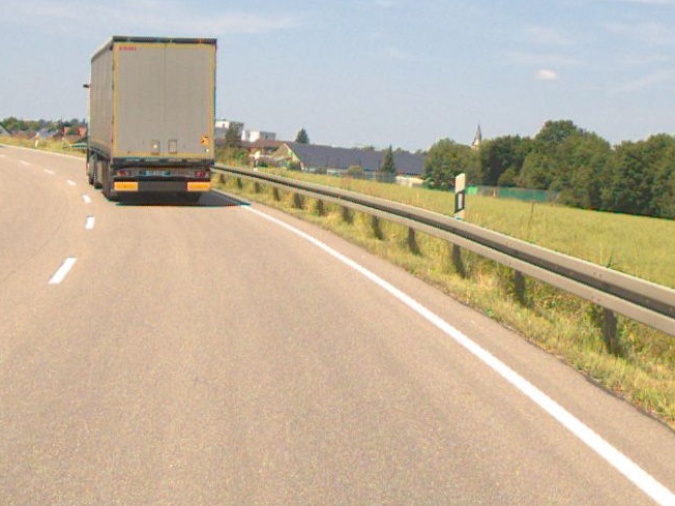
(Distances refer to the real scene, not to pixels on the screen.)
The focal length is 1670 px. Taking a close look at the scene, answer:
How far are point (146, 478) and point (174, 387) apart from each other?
2.92m

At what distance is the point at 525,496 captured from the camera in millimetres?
7585

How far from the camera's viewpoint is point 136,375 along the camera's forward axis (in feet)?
37.5

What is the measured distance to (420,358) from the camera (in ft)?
41.1

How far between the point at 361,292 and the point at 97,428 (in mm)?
9196

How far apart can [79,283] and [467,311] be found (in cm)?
493

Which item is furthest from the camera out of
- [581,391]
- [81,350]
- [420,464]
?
[81,350]

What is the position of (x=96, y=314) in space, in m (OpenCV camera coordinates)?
(-2.25, 0.54, 15.63)

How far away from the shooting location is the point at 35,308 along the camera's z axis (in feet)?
52.7

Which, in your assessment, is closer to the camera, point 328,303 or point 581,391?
point 581,391

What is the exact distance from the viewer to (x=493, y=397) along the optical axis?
10613mm

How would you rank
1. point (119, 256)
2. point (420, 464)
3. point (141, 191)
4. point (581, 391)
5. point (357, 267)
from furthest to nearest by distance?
point (141, 191), point (119, 256), point (357, 267), point (581, 391), point (420, 464)

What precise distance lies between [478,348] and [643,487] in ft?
18.1

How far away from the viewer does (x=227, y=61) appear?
40.0 m

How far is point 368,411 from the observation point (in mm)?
10044

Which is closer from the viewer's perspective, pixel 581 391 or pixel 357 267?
pixel 581 391

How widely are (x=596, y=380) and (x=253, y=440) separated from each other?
3.34 meters

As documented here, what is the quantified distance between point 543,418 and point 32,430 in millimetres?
2931

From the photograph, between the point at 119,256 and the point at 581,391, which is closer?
the point at 581,391

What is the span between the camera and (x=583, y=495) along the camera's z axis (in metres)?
7.60

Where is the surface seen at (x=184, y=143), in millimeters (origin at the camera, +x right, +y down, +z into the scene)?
(-3684, -2520, 40146)

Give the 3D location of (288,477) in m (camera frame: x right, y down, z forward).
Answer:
(-0.23, 1.01, 7.99)

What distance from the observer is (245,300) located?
56.0 feet
